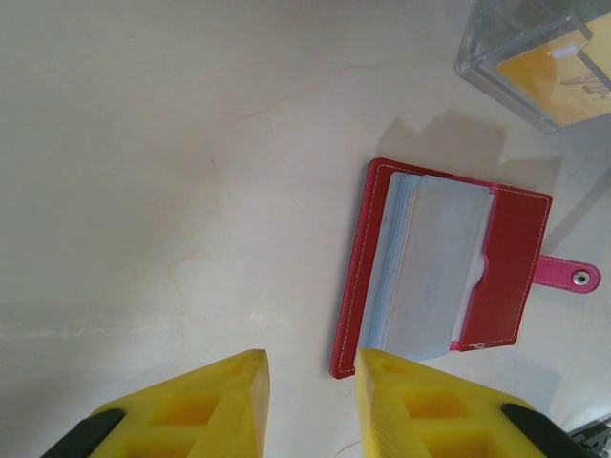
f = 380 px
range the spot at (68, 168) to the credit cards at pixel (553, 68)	0.22 m
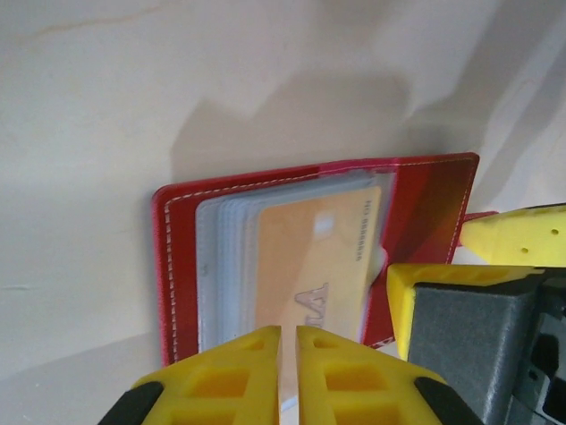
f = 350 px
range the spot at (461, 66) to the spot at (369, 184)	0.08 m
